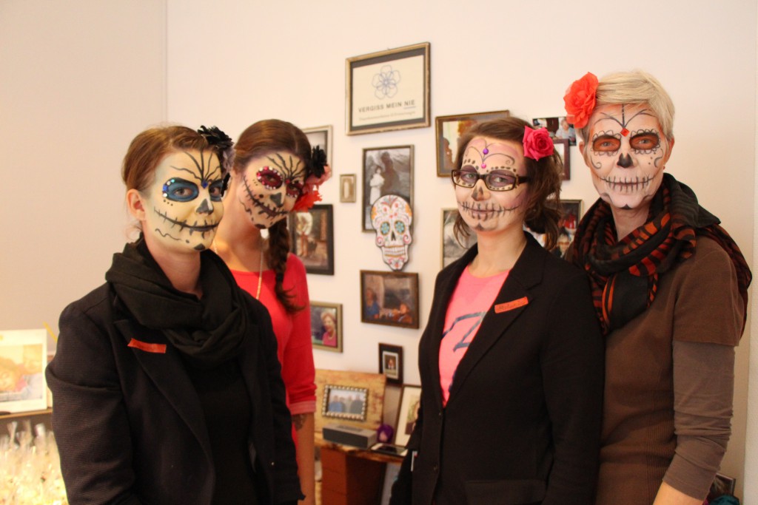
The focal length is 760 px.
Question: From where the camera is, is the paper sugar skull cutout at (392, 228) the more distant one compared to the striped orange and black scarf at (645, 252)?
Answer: yes

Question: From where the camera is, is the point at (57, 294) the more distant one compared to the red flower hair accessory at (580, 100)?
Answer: yes

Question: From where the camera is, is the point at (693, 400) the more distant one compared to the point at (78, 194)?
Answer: no

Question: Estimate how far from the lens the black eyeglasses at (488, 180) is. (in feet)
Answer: 4.4 feet

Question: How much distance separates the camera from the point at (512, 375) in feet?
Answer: 4.0 feet

